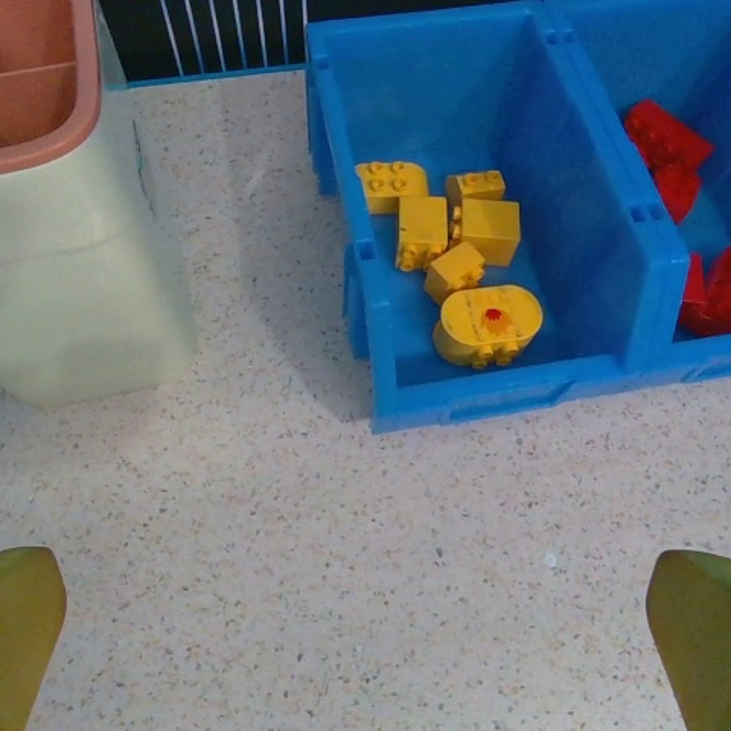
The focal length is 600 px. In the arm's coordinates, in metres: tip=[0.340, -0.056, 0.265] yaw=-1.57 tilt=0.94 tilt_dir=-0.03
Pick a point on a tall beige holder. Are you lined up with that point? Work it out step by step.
Tall beige holder: at (11, 239)
Going straight down, the gripper lands at: (334, 637)
Offset right in the image ≈ -0.128 m
Offset up in the image ≈ 0.131 m
Image right, in the arm's axes = (cos(yaw), sin(yaw)) = (cos(-1.57), sin(-1.57)) = (0.001, -1.000)
Image up, in the arm's axes = (-sin(yaw), cos(yaw)) = (1.000, 0.001)
Move = offset right · image right + offset up · image up = -0.128 · (0.001, -1.000) + 0.131 · (1.000, 0.001) = (0.131, 0.128) m
Goal = tip + move = (0.340, -0.056) + (0.131, 0.128) = (0.471, 0.072) m
Distance to move = √(0.131² + 0.128²) = 0.183 m
Lined up (within 0.02 m)? 0.183 ≥ 0.02, so no
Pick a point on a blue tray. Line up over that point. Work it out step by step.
Blue tray: at (521, 90)
Going straight down, the gripper lands at: (334, 637)
Offset right in the image ≈ 0.115 m
Offset up in the image ≈ 0.320 m
Image right, in the arm's axes = (cos(yaw), sin(yaw)) = (cos(-1.57), sin(-1.57)) = (0.001, -1.000)
Image up, in the arm's axes = (-sin(yaw), cos(yaw)) = (1.000, 0.001)
Move = offset right · image right + offset up · image up = 0.115 · (0.001, -1.000) + 0.320 · (1.000, 0.001) = (0.320, -0.115) m
Goal = tip + move = (0.340, -0.056) + (0.320, -0.115) = (0.660, -0.171) m
Distance to move = √(0.320² + (-0.115)²) = 0.340 m
Lined up to begin with (within 0.02 m)? 0.340 ≥ 0.02, so no
